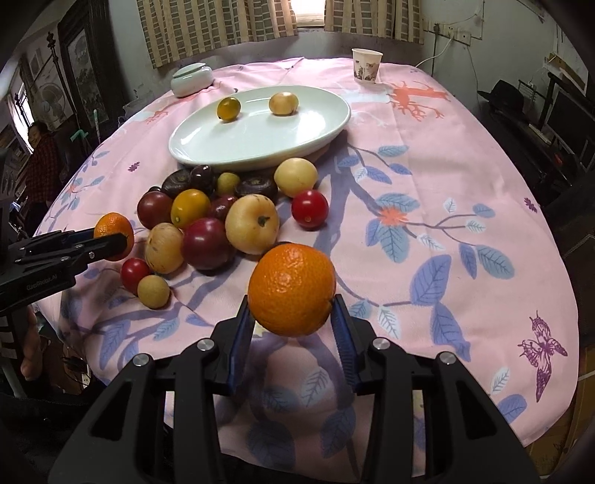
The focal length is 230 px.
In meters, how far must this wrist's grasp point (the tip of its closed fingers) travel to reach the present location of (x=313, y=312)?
0.033

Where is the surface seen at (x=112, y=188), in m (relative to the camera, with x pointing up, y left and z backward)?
(0.089, 0.296, -0.276)

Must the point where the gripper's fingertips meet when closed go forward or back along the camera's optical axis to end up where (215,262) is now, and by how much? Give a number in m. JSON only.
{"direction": "forward", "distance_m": 0.029}

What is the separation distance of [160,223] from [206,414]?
0.184 meters

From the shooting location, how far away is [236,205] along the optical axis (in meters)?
0.164

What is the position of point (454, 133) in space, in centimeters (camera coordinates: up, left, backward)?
(16.9, -24.6, -25.7)

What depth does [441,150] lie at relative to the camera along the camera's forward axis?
0.766 feet

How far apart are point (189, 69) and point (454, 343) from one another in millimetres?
801

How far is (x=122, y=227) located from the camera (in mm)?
162

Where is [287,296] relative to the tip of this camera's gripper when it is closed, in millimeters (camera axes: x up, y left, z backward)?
(14, 4, 33)

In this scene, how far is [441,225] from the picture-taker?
0.170m

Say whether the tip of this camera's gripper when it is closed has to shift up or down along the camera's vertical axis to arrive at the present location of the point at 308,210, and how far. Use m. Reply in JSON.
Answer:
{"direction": "up", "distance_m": 0.061}

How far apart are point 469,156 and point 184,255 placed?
345 mm

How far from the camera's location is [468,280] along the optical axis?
0.137m

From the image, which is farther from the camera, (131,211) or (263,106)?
(263,106)

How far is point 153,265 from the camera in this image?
156mm

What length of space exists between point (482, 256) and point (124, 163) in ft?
1.741

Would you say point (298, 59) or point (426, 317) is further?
point (298, 59)

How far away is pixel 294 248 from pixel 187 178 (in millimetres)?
178

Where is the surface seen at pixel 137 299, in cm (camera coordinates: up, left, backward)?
(-4.7, 13.1, -15.3)

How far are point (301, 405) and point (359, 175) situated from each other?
0.691 feet

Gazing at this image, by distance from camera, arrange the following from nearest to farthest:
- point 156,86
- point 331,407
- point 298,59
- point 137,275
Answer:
1. point 331,407
2. point 137,275
3. point 298,59
4. point 156,86

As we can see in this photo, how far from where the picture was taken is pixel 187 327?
5.01 inches

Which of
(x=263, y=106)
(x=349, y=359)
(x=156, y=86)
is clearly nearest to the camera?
(x=349, y=359)

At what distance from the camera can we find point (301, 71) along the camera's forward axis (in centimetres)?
49.8

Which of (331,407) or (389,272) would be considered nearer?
(331,407)

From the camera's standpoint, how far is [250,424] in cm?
9.1
